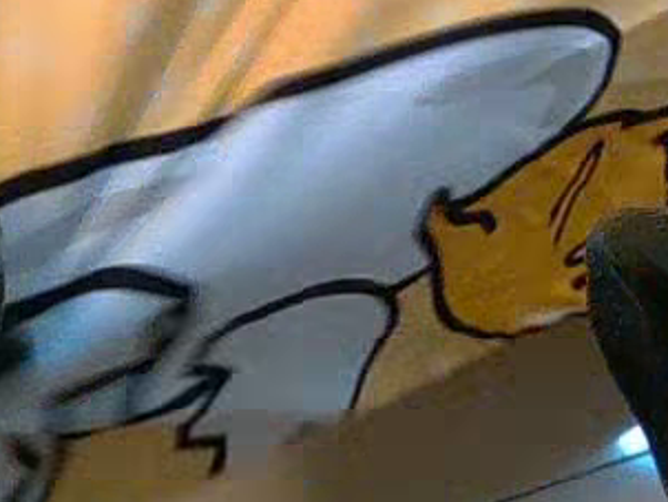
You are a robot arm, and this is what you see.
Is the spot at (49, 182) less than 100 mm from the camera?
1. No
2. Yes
1
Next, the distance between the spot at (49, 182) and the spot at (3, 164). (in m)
0.012 m
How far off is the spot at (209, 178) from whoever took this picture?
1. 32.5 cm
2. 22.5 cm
2
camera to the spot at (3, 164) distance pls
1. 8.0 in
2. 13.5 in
1
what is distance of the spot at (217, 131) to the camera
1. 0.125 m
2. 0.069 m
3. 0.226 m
3
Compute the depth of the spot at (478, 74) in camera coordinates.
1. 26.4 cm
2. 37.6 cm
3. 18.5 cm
1
